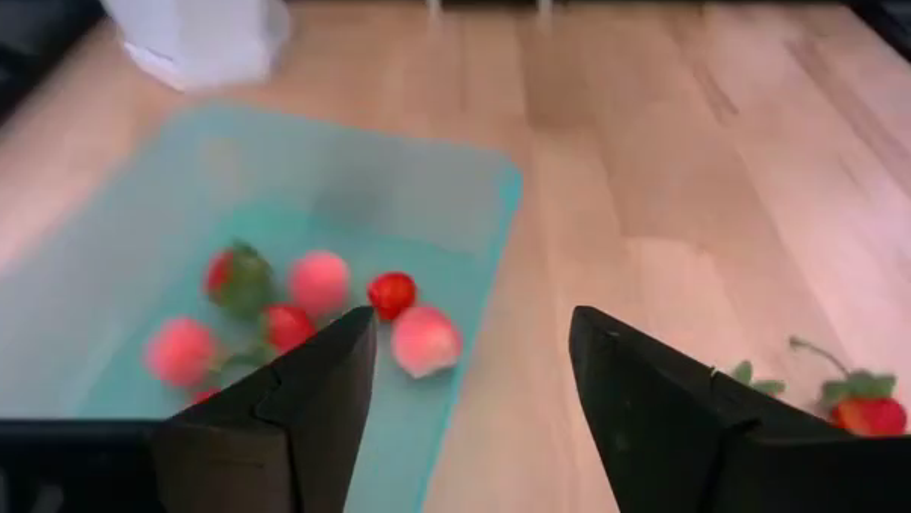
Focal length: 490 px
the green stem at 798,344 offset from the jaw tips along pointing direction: 0.12 metres
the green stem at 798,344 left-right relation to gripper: right
